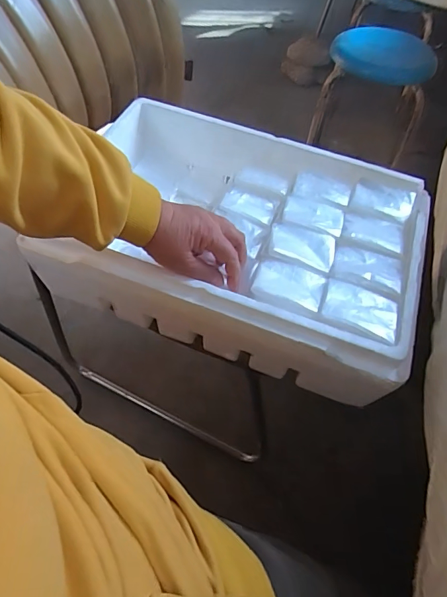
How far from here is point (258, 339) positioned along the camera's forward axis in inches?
18.53

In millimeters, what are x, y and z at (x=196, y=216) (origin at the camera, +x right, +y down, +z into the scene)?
(-30, -91, 456)

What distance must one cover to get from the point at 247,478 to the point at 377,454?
282 mm

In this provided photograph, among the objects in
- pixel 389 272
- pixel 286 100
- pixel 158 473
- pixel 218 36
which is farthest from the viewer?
pixel 218 36

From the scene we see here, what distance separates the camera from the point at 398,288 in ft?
1.597

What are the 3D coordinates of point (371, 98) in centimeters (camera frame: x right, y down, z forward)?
(51.9, -69.9, 143.8)

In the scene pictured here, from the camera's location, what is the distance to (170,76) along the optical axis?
695mm

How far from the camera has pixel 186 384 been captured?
1015 mm

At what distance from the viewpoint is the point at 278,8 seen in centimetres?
186.5

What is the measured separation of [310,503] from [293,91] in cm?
142.3

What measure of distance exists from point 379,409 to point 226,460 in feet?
1.158

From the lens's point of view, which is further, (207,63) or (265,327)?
(207,63)

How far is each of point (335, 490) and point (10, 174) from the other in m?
0.840

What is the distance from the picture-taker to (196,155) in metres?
0.679

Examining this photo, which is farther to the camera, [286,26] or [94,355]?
[286,26]

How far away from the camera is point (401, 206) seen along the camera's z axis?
1.868 feet

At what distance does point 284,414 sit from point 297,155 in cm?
57.7

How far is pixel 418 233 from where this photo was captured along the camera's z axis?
53.2cm

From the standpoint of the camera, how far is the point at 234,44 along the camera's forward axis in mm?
1667

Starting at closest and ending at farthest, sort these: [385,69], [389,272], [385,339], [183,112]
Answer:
[385,339] → [389,272] → [183,112] → [385,69]

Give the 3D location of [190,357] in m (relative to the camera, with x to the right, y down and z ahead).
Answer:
(-0.080, 0.143, 1.005)

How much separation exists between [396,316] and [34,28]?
582 millimetres
